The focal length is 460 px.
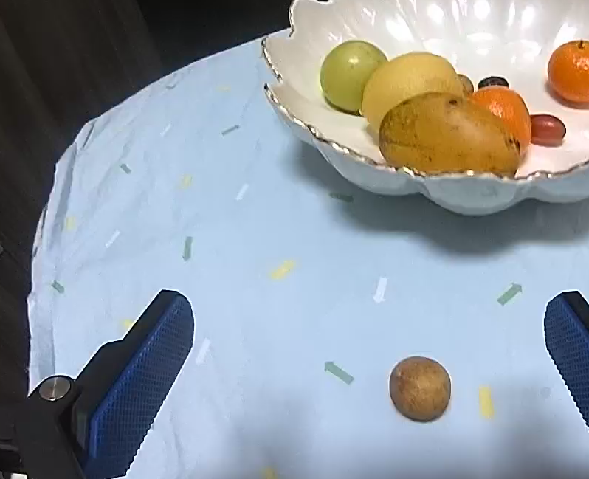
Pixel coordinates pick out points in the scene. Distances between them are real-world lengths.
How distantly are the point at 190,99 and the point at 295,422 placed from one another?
0.298 m

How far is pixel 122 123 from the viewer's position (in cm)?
39.1

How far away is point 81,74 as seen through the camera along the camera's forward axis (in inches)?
22.64

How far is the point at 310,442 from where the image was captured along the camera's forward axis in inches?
7.31

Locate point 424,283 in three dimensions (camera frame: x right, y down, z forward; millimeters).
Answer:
(64, 23, 221)

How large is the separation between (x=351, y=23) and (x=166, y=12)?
16.34 inches

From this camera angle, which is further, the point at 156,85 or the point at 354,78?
the point at 156,85

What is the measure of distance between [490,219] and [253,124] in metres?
0.193

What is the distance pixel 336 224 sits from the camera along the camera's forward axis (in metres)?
0.260

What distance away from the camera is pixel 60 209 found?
0.326 m

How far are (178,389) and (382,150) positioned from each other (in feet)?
0.536

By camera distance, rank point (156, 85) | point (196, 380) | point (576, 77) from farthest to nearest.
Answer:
point (156, 85)
point (576, 77)
point (196, 380)

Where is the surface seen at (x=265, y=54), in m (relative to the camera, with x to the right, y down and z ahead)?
(-0.021, -0.116, 0.274)

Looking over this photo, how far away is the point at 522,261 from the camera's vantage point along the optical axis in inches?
8.29

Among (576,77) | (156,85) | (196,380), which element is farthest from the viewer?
(156,85)

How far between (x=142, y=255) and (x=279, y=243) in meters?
0.090

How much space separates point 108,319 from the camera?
0.831ft

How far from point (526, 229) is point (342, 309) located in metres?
0.107

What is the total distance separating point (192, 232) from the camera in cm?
28.3

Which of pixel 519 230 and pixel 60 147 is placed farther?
pixel 60 147

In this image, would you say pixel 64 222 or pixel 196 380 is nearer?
pixel 196 380

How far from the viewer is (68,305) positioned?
265 mm

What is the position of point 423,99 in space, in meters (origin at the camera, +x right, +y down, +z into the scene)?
(0.063, -0.069, 0.212)
